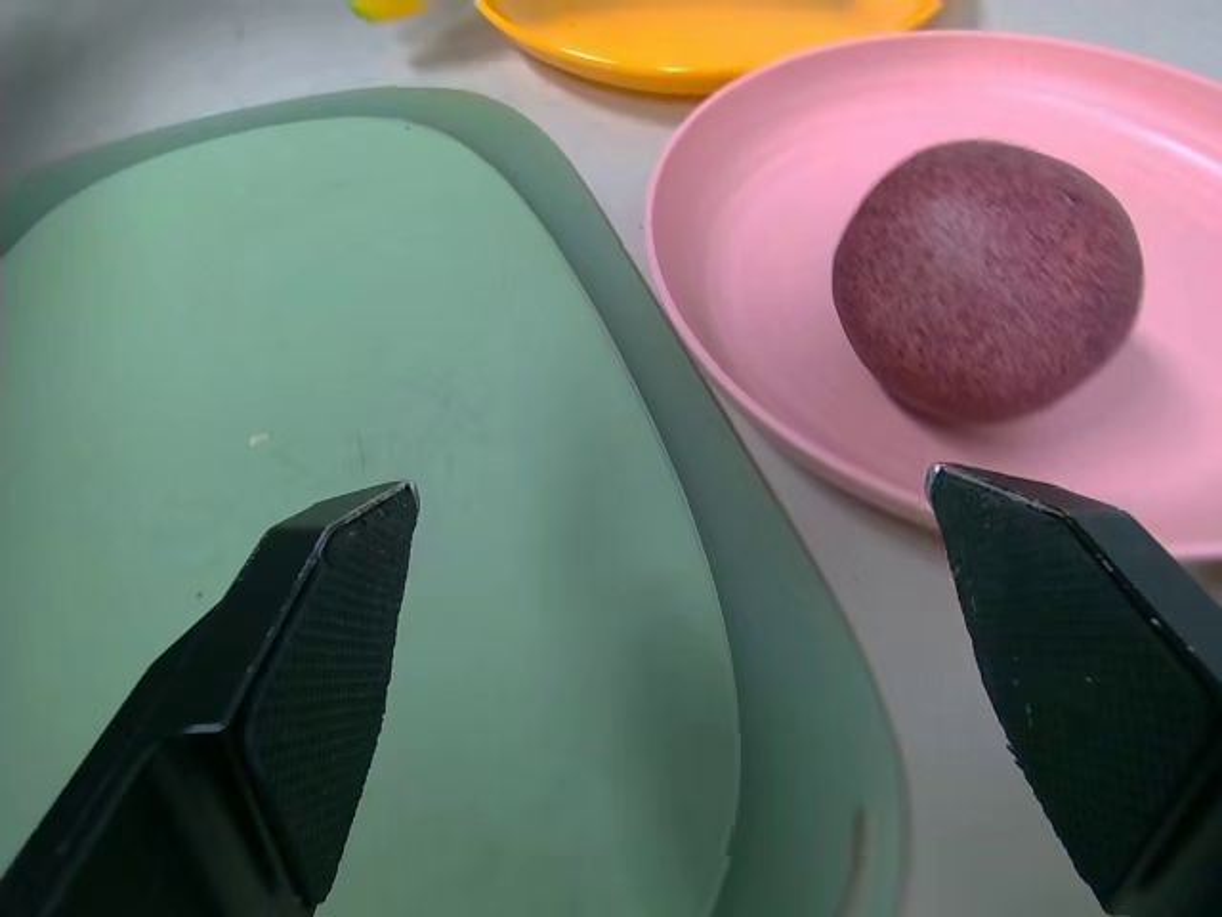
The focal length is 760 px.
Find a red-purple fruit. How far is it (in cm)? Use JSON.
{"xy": [986, 272], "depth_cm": 14.9}
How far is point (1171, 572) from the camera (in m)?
0.067
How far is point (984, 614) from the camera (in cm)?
8.8
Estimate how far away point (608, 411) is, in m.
0.194
